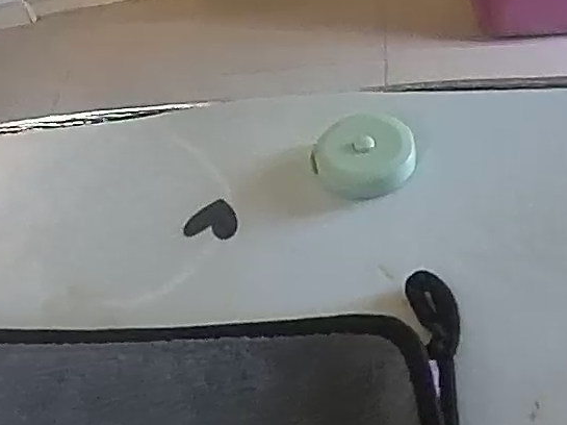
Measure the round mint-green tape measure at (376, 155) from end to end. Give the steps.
Actual size ≈ 5.1 cm
Opposite edges: (312, 162), (415, 151)
Apparent size = √((415 - 312)² + (162 - 151)²) = 104 px
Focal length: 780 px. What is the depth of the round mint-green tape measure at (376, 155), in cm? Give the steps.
Depth = focal length · actual size / apparent size = 780 · 5.1 / 104 = 38.2 cm
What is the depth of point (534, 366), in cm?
30.4
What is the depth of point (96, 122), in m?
0.445
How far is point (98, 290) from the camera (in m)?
0.359
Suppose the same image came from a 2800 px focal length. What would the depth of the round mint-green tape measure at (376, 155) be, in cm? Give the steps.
Depth = focal length · actual size / apparent size = 2800 · 5.1 / 104 = 137.3 cm
